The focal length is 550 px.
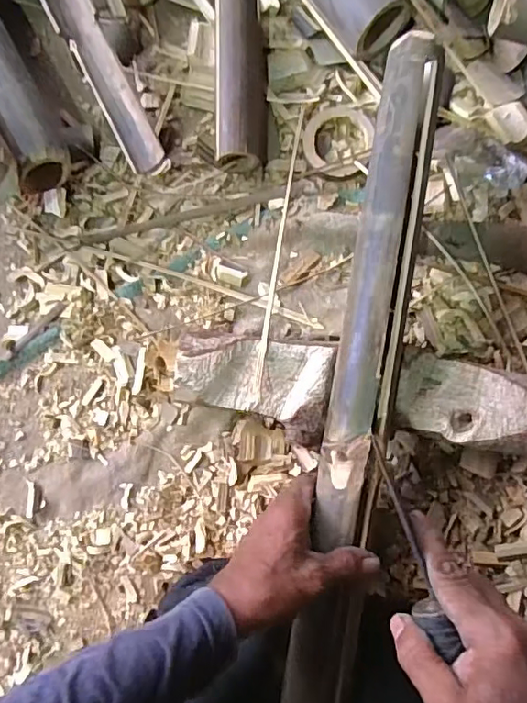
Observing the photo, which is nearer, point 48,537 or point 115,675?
point 115,675

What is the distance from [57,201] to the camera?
0.576m

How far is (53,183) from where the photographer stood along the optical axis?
561mm

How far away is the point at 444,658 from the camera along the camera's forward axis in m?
0.334

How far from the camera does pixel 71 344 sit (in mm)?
546

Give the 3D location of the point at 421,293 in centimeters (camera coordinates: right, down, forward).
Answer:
(15.4, -5.7, 53.9)

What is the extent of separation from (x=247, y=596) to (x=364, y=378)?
0.619 feet

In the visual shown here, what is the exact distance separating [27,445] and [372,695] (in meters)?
0.388

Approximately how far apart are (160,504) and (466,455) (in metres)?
0.292

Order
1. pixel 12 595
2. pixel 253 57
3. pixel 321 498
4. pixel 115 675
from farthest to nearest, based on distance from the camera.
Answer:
pixel 253 57 → pixel 12 595 → pixel 321 498 → pixel 115 675

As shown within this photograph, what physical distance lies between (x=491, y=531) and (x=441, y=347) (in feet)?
0.584

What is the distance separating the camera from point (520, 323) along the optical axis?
523 mm

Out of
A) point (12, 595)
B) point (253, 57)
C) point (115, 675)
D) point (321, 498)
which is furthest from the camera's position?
point (253, 57)

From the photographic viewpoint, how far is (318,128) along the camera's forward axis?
1.892 ft

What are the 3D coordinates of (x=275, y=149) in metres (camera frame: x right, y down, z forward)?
(0.012, -0.210, 0.580)

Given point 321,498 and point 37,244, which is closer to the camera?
point 321,498

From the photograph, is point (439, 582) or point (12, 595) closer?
point (439, 582)

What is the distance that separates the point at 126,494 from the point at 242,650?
6.98 inches

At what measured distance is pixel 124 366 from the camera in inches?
21.39

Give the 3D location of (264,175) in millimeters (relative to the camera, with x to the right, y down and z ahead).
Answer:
(1, -181, 573)

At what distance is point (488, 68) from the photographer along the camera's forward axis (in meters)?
0.567

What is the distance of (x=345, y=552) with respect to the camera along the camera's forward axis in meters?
0.423

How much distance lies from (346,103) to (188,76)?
0.171m
